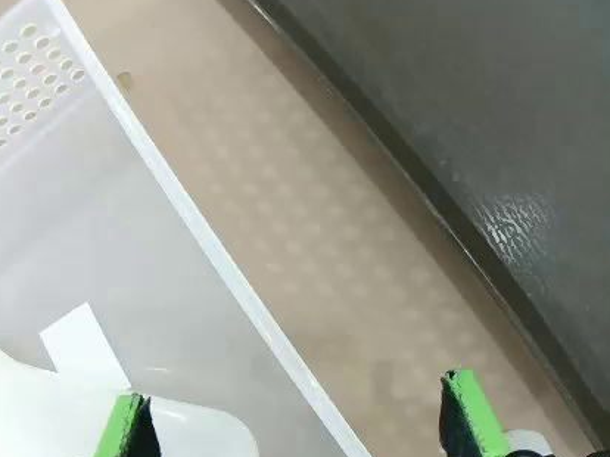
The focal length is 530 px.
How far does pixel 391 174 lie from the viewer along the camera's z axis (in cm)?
25.6

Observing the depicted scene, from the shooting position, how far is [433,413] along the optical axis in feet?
0.78

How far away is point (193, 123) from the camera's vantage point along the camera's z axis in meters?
0.27

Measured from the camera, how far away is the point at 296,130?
26.3 cm

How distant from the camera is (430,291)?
0.806 feet

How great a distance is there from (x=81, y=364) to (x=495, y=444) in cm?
22.1

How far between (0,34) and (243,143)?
0.433 feet

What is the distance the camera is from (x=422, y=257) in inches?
9.79

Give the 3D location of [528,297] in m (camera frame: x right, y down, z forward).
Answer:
(0.106, 0.032, 0.238)

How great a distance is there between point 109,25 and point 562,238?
272 mm

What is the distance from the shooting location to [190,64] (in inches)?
10.80

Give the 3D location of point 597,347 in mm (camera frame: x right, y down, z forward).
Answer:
(144, 56, 230)

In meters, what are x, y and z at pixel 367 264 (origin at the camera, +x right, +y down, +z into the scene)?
(0.030, 0.017, 0.251)

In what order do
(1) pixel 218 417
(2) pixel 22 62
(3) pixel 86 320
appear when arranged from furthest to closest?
(3) pixel 86 320, (2) pixel 22 62, (1) pixel 218 417

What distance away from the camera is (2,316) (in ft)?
0.87

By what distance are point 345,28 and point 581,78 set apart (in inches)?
5.04

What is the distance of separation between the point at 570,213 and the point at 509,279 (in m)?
0.05

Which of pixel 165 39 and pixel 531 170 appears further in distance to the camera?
pixel 165 39

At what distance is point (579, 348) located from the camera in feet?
0.76

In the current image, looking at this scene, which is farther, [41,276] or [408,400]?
[41,276]

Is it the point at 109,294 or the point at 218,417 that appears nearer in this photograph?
the point at 218,417

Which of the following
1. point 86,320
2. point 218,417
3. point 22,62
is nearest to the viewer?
point 218,417

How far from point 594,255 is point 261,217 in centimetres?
16.6
